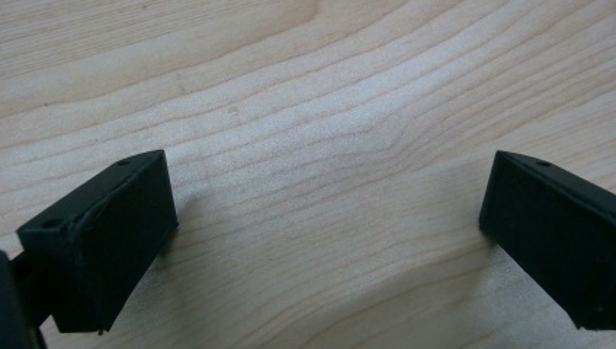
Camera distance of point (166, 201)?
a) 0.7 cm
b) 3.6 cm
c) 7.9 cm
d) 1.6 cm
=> c)
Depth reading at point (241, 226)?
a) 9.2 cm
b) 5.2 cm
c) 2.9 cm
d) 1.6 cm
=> a)
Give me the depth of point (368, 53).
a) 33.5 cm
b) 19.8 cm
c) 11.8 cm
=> c)
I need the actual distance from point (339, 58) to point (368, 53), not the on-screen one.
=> 1.1 cm
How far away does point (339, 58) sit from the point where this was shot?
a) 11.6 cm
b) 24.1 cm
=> a)
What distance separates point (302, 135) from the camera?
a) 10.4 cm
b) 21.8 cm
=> a)
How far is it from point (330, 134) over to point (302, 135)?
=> 0.9 cm
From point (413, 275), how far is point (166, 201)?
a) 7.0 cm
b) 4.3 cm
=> a)
